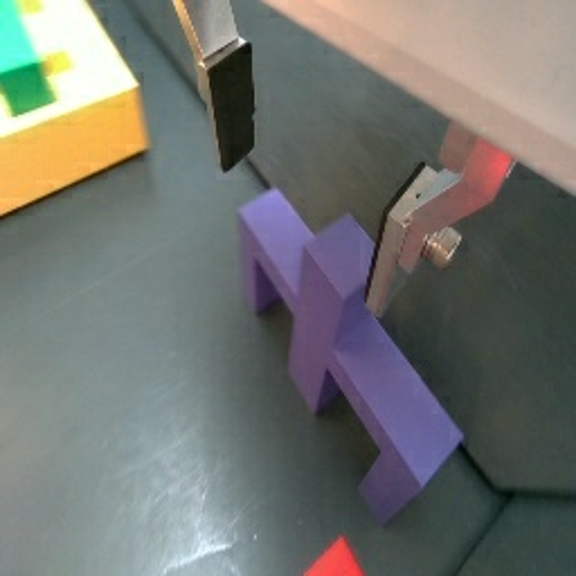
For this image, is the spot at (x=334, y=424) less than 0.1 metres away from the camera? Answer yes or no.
no
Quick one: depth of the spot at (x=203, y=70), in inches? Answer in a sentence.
The camera is separated from the spot at (x=203, y=70) by 5.5 inches.
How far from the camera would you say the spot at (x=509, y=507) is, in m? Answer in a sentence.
The range from the camera to the spot at (x=509, y=507) is 0.208 metres.
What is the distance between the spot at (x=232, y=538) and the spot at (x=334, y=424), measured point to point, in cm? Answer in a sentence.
distance from the spot at (x=232, y=538) to the spot at (x=334, y=424) is roughly 8.2 centimetres
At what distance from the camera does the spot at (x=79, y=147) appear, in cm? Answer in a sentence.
Seen from the camera, the spot at (x=79, y=147) lies at a depth of 30.7 centimetres.
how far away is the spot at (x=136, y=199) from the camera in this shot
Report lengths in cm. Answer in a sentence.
The camera is separated from the spot at (x=136, y=199) by 32.0 centimetres.
